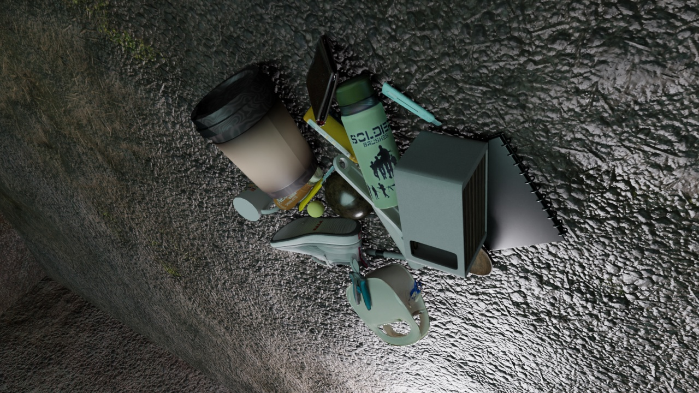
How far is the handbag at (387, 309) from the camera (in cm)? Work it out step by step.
Edges: (369, 271), (414, 343)
Physical size ~ 20.5 cm
Apparent size = sqrt((414 - 369)**2 + (343 - 271)**2) = 85 px
Focal length ~ 500 px
Distance = focal length * physical size / apparent size = 500 * 20.5 / 85 = 120.6 cm
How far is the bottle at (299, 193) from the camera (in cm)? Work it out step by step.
Edges: (276, 206), (323, 172)
Physical size ~ 13.0 cm
Apparent size = sqrt((323 - 276)**2 + (206 - 172)**2) = 58 px
Distance = focal length * physical size / apparent size = 500 * 13.0 / 58 = 112.1 cm
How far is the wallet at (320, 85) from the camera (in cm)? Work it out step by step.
Edges: (323, 35), (320, 125)
Physical size ~ 15.7 cm
Apparent size = sqrt((323 - 320)**2 + (125 - 35)**2) = 90 px
Distance = focal length * physical size / apparent size = 500 * 15.7 / 90 = 87.2 cm
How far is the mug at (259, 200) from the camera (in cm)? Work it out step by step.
Edges: (246, 184), (276, 211)
Physical size ~ 9.6 cm
Apparent size = sqrt((276 - 246)**2 + (211 - 184)**2) = 40 px
Distance = focal length * physical size / apparent size = 500 * 9.6 / 40 = 120.0 cm
